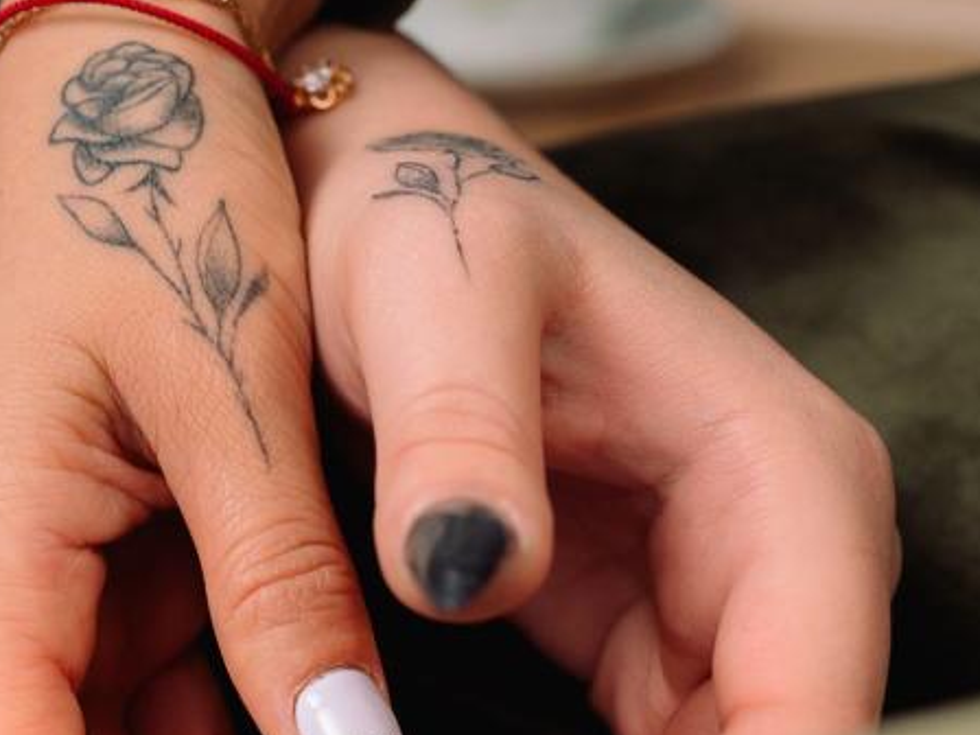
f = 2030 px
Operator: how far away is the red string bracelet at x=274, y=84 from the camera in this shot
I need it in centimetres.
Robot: Around 32.0 centimetres
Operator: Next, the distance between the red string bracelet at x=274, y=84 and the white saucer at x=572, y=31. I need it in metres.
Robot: Around 0.397 metres
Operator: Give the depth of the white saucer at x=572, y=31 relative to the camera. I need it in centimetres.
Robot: Around 69.9 centimetres
